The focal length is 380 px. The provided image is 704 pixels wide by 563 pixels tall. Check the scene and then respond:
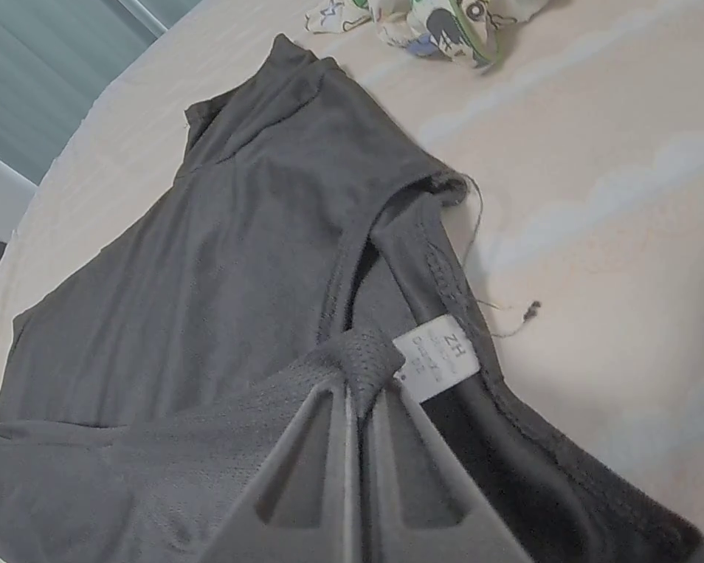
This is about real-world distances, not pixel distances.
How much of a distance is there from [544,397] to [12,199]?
283.2 cm

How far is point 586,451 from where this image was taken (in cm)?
10.2

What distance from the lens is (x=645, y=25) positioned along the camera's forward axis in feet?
0.418

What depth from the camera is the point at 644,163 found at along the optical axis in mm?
116

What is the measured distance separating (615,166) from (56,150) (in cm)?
257.8

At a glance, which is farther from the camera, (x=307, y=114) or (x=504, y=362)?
(x=307, y=114)

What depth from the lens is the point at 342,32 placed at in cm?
27.7

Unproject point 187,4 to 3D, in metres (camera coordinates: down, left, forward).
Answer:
(-1.089, 0.690, 1.201)

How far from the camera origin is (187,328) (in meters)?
0.211

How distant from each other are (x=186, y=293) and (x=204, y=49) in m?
0.519

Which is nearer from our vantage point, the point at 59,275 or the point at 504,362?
the point at 504,362

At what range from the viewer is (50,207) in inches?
27.50

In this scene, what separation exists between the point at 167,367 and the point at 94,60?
1.894 metres

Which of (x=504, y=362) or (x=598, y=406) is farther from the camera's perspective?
(x=504, y=362)

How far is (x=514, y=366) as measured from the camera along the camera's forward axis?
123mm

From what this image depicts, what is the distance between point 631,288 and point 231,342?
0.173 metres

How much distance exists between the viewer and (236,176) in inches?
9.65

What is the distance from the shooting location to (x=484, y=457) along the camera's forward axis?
108 millimetres

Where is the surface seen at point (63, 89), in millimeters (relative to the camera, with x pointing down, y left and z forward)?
(-876, 1479, 1463)

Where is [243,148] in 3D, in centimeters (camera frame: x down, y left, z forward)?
(-9.3, 7.9, 25.8)

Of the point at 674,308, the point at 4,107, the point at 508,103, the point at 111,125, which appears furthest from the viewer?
the point at 4,107

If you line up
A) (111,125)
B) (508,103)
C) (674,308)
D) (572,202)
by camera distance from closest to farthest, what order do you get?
(674,308) < (572,202) < (508,103) < (111,125)

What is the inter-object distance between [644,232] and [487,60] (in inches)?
4.33
